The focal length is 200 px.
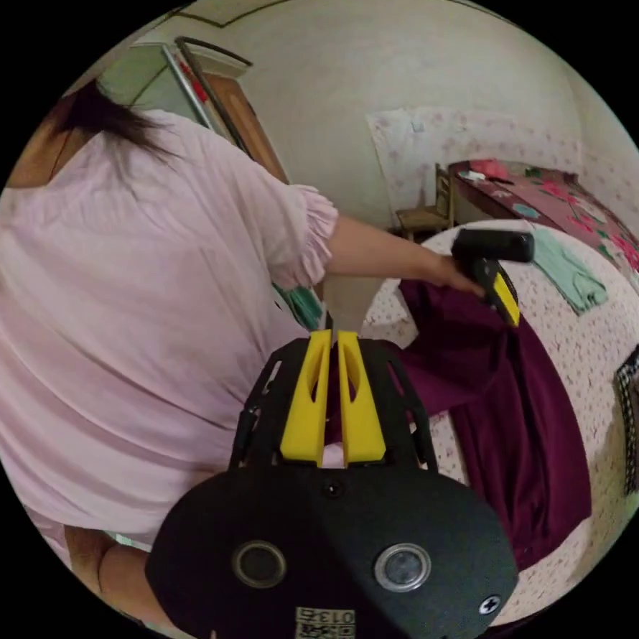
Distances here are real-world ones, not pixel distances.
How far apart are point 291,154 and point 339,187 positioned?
495mm

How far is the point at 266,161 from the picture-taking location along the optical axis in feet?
3.66

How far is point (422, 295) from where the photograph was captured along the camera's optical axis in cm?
43.1

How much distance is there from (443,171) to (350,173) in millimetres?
732

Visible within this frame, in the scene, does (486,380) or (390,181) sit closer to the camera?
(486,380)

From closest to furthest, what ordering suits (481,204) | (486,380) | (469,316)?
(486,380), (469,316), (481,204)

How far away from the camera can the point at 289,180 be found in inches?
59.09

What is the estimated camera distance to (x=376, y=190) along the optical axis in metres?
1.49

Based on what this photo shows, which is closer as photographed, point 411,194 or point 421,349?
point 421,349

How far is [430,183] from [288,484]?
199.4cm

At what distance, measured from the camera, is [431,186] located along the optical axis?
134.3cm

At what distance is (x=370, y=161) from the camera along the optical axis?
1.31m

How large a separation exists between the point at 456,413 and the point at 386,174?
5.827ft

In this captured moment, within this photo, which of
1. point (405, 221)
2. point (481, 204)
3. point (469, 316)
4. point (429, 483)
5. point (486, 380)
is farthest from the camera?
point (405, 221)

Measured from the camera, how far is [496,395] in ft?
0.79

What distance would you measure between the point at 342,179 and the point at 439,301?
1.56 meters

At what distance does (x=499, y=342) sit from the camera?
28.9cm

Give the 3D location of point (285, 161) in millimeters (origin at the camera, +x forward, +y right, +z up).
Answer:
(1391, -299, 1328)

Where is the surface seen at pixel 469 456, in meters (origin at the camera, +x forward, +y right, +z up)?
(0.213, 0.237, -0.213)

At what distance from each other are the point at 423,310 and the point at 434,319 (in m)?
0.04

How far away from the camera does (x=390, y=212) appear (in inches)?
63.59

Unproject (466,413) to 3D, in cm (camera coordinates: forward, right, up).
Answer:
(25.5, 24.4, -15.3)
